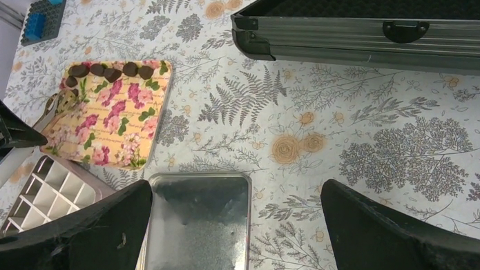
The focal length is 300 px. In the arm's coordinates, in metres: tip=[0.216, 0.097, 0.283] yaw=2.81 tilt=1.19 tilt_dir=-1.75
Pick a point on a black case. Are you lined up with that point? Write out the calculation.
Black case: pixel (433, 25)
Spot straight below the gripper: (317, 218)
Error right in the image ~ 0.128 m
Error up in the image ~ 0.135 m
Image right, in the arm's axes = (cos(yaw), sin(yaw)) = (cos(2.81), sin(2.81)) = (-0.946, 0.326)
Image up, in the arm's axes = (-sin(yaw), cos(yaw)) = (-0.326, -0.946)
Move = error right * image right + error up * image up = 0.128 * (-0.946, 0.326) + 0.135 * (-0.326, -0.946) = (-0.165, -0.086) m
Goal = tip + move = (0.216, 0.097) + (-0.165, -0.086) = (0.051, 0.011) m
Distance to move = sqrt((-0.165)**2 + (-0.086)**2) = 0.186 m
Lined up (within 0.02 m)? 0.186 >= 0.02, so no
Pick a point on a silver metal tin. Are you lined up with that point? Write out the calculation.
Silver metal tin: pixel (193, 258)
Spot straight below the gripper: (317, 218)
Error right in the image ~ -0.189 m
Error up in the image ~ -0.053 m
Image right, in the arm's axes = (cos(yaw), sin(yaw)) = (cos(2.81), sin(2.81)) = (-0.946, 0.326)
Image up, in the arm's axes = (-sin(yaw), cos(yaw)) = (-0.326, -0.946)
Move = error right * image right + error up * image up = -0.189 * (-0.946, 0.326) + (-0.053) * (-0.326, -0.946) = (0.196, -0.011) m
Goal = tip + move = (0.216, 0.097) + (0.196, -0.011) = (0.412, 0.086) m
Distance to move = sqrt(0.196**2 + (-0.011)**2) = 0.196 m
Lined up (within 0.02 m)? 0.196 >= 0.02, so no
